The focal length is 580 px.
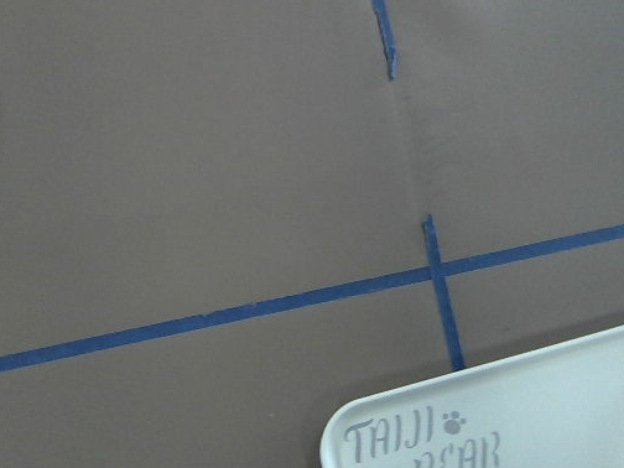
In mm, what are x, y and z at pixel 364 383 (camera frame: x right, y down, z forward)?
(36, 103, 400)

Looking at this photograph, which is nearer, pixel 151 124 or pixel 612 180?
pixel 151 124

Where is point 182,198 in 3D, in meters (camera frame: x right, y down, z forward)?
(-0.091, -0.025, 0.402)

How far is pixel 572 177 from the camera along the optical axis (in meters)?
0.437

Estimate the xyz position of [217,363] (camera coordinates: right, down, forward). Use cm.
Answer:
(-6.5, 8.8, 39.1)

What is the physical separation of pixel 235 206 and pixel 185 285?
0.066 m

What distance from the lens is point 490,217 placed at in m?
0.426

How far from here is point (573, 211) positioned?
43.3 centimetres

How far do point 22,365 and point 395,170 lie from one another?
0.290 m

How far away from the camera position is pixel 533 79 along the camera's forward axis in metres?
0.444

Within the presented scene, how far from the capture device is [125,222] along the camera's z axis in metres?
0.396

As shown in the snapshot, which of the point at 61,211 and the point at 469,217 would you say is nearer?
the point at 61,211

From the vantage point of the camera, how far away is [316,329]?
0.401 meters

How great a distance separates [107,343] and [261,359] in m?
0.105

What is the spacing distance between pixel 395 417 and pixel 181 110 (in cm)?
26.2

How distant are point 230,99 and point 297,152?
62mm

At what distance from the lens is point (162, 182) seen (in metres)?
0.402

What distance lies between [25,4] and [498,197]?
37.0cm

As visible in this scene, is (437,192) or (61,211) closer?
(61,211)

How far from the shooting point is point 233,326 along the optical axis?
15.55 inches

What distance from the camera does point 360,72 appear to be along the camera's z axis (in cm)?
42.9
